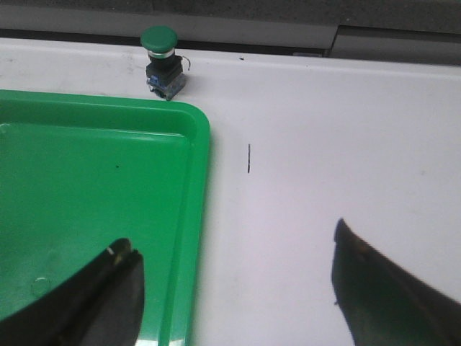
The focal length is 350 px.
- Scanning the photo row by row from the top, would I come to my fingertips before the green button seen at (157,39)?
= No
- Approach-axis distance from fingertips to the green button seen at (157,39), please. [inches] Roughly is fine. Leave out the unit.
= 11
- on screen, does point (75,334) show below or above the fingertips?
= Below
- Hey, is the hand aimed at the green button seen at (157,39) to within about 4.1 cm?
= No
